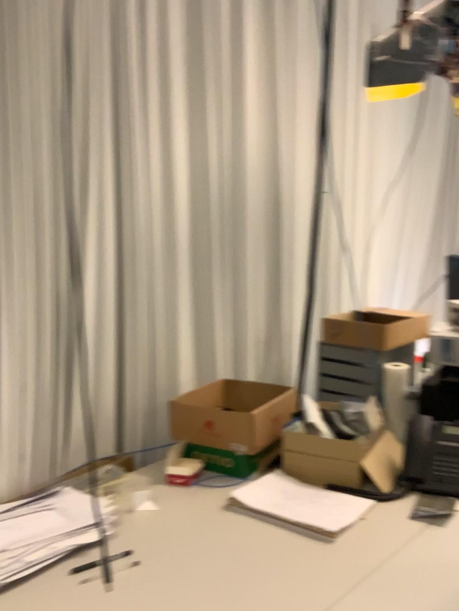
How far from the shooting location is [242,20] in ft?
7.71

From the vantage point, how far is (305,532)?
1470mm

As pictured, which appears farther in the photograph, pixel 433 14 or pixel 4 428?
pixel 433 14

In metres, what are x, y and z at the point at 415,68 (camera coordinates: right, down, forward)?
(0.58, -0.74, 2.00)

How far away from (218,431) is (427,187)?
8.64ft

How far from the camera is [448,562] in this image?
4.38 ft

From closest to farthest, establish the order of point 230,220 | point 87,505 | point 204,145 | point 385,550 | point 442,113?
point 385,550 → point 87,505 → point 204,145 → point 230,220 → point 442,113

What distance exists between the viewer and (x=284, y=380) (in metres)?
2.74

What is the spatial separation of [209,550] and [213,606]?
206mm

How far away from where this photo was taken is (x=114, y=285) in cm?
201

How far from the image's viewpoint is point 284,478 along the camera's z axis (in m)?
1.76

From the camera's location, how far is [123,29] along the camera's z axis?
193 centimetres

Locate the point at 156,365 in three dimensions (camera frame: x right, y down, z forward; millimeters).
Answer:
(-246, 204, 2170)

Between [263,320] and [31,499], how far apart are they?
3.99ft

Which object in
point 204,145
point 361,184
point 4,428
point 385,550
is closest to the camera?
point 385,550

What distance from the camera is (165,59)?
2.07m

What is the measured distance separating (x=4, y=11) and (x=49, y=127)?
289mm

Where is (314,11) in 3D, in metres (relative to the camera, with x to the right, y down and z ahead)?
(0.35, -1.21, 2.67)

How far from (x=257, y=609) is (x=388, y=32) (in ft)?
6.97

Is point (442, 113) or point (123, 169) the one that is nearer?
point (123, 169)

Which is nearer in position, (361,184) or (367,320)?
(367,320)

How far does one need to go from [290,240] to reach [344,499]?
1.31 meters

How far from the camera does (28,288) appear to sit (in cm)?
176
